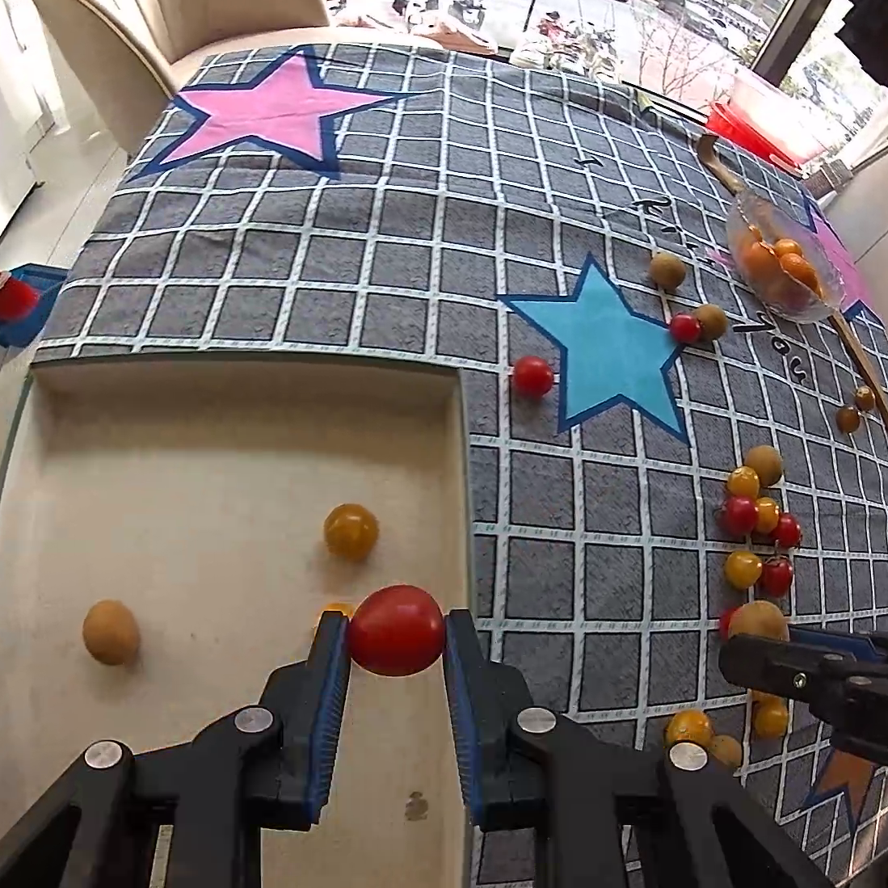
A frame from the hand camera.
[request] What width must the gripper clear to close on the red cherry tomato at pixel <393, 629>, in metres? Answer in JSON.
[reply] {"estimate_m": 0.023}
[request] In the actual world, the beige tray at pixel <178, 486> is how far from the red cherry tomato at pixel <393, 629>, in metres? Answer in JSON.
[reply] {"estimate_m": 0.146}
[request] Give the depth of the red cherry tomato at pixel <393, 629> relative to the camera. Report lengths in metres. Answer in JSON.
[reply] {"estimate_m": 0.111}
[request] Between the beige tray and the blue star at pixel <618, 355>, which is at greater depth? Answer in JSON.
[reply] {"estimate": "blue star"}
